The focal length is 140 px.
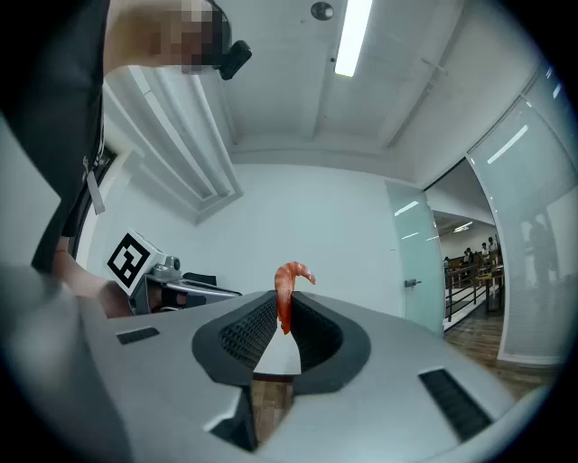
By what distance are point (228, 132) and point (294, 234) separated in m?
1.896

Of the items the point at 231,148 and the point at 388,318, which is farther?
the point at 231,148

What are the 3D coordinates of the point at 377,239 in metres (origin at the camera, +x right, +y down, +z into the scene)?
(1.039, 0.126, 1.411)

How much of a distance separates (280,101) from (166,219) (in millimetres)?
2050

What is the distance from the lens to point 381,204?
61.20 inches

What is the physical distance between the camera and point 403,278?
1265 mm

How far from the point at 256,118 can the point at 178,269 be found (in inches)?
93.04

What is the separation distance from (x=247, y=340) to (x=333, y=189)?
1.726 meters

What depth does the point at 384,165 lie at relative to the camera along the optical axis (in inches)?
81.81

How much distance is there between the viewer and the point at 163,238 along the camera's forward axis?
1.005 meters

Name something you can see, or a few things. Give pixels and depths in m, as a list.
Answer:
- orange shrimp (287, 291): 0.102 m

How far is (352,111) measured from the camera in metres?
1.657

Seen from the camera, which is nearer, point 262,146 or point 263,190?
point 263,190

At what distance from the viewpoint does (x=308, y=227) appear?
4.705ft

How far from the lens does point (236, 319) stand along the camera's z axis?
0.068m

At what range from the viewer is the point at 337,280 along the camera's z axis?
1265 mm

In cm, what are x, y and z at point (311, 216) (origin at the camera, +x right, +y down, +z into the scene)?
(25.2, -12.8, 147.5)

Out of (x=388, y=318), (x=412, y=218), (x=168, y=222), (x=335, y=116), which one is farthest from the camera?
(x=335, y=116)
